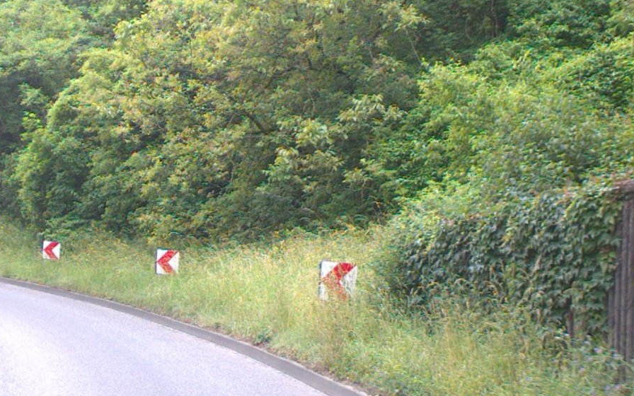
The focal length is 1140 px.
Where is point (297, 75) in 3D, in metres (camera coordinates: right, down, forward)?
(-0.46, -2.69, 26.47)

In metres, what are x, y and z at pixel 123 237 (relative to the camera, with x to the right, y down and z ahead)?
(-6.32, 1.25, 37.01)

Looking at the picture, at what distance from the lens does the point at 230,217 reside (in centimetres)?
3076

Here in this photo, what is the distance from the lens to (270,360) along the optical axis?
14.6 meters

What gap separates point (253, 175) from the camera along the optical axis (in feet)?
97.4

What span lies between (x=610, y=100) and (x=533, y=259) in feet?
31.9

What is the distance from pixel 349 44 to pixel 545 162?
14.7 meters

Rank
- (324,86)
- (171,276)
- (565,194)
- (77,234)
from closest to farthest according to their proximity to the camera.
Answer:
(565,194) < (171,276) < (324,86) < (77,234)

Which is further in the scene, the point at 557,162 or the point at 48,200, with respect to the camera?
the point at 48,200

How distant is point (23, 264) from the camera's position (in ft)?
114

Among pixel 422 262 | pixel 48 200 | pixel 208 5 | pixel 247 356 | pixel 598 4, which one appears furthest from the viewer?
pixel 48 200

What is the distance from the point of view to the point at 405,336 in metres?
11.5

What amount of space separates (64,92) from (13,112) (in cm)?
758

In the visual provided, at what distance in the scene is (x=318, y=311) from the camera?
13815mm

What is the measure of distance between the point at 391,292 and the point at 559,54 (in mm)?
7811

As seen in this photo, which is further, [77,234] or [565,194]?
[77,234]

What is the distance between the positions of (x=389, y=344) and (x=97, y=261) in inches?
885

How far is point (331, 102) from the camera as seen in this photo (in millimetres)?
25814

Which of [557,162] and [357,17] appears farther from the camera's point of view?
[357,17]

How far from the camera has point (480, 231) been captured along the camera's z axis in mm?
11833

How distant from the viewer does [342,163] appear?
23662 mm

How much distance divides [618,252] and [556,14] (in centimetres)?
1523

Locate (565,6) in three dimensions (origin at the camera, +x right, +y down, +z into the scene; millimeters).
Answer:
(5068, -3745, 23992)
